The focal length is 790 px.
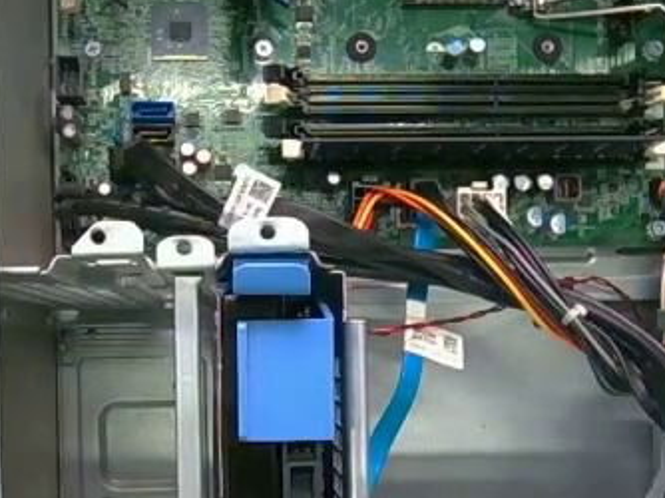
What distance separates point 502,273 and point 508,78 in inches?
3.80

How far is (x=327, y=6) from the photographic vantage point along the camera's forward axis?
330 mm

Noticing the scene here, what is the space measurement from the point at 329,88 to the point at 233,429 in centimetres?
18.1

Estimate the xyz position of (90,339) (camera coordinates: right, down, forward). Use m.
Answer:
(-0.098, 0.037, 0.312)

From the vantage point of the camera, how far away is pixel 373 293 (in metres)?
0.28

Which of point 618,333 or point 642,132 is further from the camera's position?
point 642,132

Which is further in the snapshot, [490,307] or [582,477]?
[582,477]

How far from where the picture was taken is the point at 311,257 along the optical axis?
174 mm

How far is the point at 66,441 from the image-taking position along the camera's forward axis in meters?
0.31

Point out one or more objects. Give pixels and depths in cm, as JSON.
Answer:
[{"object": "drive cage", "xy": [122, 443], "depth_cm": 30.9}]

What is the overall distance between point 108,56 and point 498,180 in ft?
0.53

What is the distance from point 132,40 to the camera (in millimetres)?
319

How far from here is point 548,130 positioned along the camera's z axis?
315 mm

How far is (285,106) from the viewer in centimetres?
31.0

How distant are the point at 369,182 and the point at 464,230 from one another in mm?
47

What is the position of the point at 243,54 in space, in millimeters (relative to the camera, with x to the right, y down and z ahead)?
(-36, -76, 323)

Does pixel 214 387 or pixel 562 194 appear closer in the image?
pixel 214 387

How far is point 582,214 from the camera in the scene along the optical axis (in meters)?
0.33
